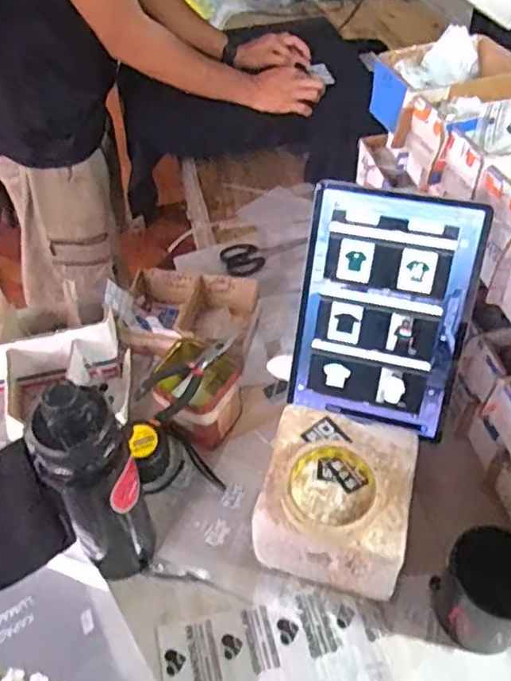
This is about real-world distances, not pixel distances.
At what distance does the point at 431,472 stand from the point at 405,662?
0.700 feet

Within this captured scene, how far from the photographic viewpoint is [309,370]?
26.36 inches

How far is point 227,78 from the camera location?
1.044 meters

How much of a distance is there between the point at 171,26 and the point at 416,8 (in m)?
0.968

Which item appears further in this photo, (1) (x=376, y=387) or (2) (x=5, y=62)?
(2) (x=5, y=62)

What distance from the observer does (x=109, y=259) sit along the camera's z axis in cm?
125.8

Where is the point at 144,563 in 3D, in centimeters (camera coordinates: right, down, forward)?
(-11.9, 23.5, 68.2)

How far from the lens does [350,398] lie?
674 millimetres

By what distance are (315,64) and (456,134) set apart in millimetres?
664

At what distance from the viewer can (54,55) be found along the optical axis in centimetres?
93.3

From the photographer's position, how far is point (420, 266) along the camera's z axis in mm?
605

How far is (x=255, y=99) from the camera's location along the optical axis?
106.1 centimetres

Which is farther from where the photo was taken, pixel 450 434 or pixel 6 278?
pixel 6 278

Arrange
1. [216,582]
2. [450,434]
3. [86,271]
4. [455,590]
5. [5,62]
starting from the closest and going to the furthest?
[455,590] < [216,582] < [450,434] < [5,62] < [86,271]

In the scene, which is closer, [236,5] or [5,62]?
[5,62]

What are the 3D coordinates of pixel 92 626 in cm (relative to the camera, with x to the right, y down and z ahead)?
(-15.9, 27.6, 62.5)

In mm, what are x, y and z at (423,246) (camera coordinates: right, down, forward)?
(159, -90, 597)

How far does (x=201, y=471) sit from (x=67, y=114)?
0.651 m

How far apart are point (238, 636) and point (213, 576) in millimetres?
62

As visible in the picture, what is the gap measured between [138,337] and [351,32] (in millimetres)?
1184

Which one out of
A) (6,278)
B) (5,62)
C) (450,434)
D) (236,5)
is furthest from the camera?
(6,278)

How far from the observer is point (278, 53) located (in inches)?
46.68

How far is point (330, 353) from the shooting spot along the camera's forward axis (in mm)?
661
